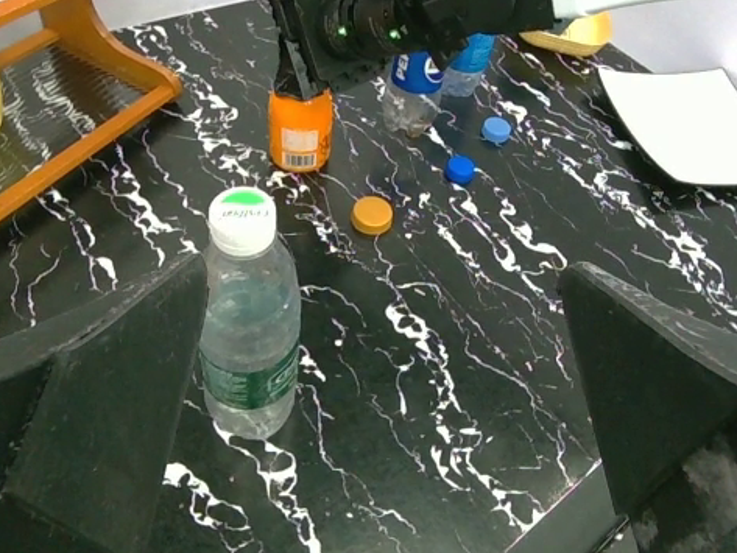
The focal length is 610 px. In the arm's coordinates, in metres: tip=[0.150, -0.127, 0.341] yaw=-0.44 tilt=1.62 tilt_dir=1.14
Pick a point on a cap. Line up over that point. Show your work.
Cap: at (243, 211)
Where the gripper would land: below the picture
Offset right in the picture ≈ -0.056 m
Offset up in the picture ≈ 0.104 m
Picture right, in the arm's axes = (cos(yaw), sin(yaw)) = (cos(-0.44), sin(-0.44)) = (0.905, -0.426)
Picture up, in the arm's axes = (-sin(yaw), cos(yaw)) = (0.426, 0.905)
Move = offset right × picture right + offset up × picture up = -0.056 × (0.905, -0.426) + 0.104 × (0.426, 0.905) = (-0.006, 0.118) m
Goal = tip + move = (0.150, -0.127) + (-0.006, 0.118) = (0.144, -0.009) m
Distance to move = √((-0.006)² + 0.118²) = 0.118 m
Lined up before moving (within 0.02 m)? 0.118 ≥ 0.02, so no
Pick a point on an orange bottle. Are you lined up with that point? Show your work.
Orange bottle: at (298, 122)
Where the gripper would land: below the picture
Offset right in the picture ≈ -0.052 m
Offset up in the picture ≈ 0.356 m
Picture right, in the arm's axes = (cos(yaw), sin(yaw)) = (cos(-0.44), sin(-0.44)) = (0.905, -0.426)
Picture up, in the arm's axes = (-sin(yaw), cos(yaw)) = (0.426, 0.905)
Move = offset right × picture right + offset up × picture up = -0.052 × (0.905, -0.426) + 0.356 × (0.426, 0.905) = (0.105, 0.344) m
Goal = tip + move = (0.150, -0.127) + (0.105, 0.344) = (0.255, 0.217) m
Distance to move = √(0.105² + 0.344²) = 0.360 m
Lined up (within 0.02 m)? 0.360 ≥ 0.02, so no
